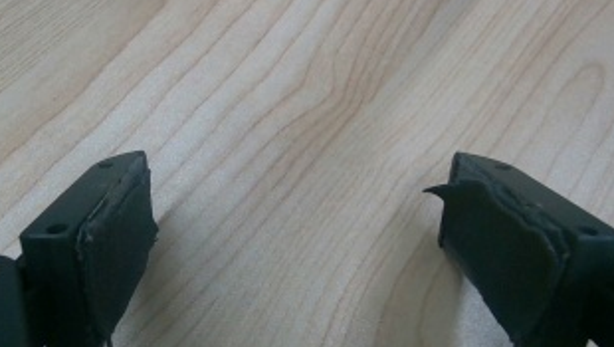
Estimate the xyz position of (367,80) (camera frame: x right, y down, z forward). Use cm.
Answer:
(1.7, -2.7, 12.9)

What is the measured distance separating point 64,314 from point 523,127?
0.12 m

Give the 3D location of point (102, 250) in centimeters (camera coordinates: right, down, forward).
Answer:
(-3.3, 1.3, 6.7)

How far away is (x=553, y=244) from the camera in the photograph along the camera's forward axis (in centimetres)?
6.9

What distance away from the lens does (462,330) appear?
9.8 cm

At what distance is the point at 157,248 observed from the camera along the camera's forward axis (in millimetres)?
100

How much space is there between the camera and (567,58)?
0.14 metres

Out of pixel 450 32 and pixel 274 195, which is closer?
pixel 274 195

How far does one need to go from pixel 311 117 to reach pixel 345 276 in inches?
1.76

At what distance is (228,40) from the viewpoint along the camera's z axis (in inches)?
5.18

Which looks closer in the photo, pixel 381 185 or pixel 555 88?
pixel 381 185

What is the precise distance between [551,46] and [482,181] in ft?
0.27

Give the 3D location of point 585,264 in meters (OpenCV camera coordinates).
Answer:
(0.041, 0.014, 0.067)

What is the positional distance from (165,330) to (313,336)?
0.03 m

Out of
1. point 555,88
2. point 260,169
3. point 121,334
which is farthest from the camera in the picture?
point 555,88

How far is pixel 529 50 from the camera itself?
140mm

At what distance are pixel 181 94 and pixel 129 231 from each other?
54 millimetres

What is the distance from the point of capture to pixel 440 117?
125 millimetres

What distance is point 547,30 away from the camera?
144 millimetres

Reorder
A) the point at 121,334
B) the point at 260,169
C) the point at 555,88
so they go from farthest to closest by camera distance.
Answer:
the point at 555,88, the point at 260,169, the point at 121,334

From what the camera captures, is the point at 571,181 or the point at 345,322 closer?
the point at 345,322

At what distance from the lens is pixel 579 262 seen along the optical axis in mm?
67

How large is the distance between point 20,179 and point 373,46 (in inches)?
4.20
